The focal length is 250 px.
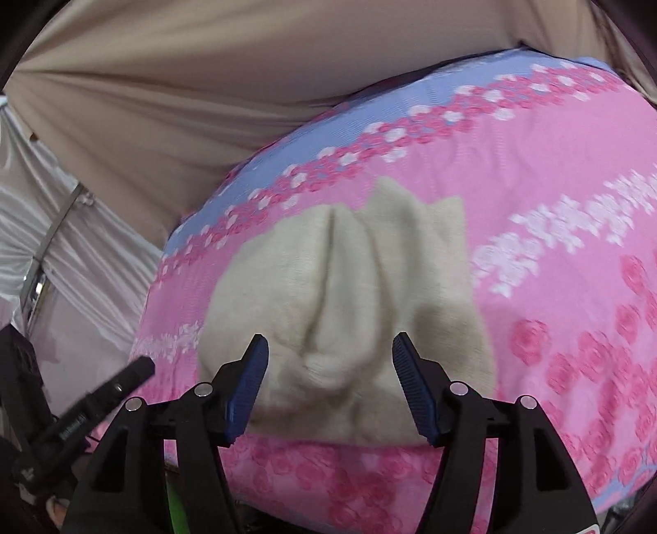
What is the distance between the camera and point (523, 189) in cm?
20.1

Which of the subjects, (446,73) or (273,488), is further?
(446,73)

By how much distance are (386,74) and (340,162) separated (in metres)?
0.293

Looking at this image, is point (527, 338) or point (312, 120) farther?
point (312, 120)

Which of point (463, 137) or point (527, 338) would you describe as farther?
point (463, 137)

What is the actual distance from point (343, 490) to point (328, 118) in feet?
2.309

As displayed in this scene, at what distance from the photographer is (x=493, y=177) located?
0.751ft

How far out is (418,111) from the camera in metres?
0.355

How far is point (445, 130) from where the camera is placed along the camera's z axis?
0.304 metres

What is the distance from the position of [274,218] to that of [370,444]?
376 millimetres

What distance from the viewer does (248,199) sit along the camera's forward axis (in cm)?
54.3

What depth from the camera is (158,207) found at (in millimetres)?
751

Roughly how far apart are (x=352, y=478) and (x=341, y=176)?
1.307ft

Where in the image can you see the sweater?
(341,296)

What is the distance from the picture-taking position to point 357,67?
0.419m

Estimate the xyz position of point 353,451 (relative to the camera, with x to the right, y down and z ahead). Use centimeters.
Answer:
(2.1, 15.8, 18.9)

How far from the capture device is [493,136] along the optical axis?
25.0 cm

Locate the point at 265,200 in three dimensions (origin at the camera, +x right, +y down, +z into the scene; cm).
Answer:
(-13.1, -15.3, 48.8)
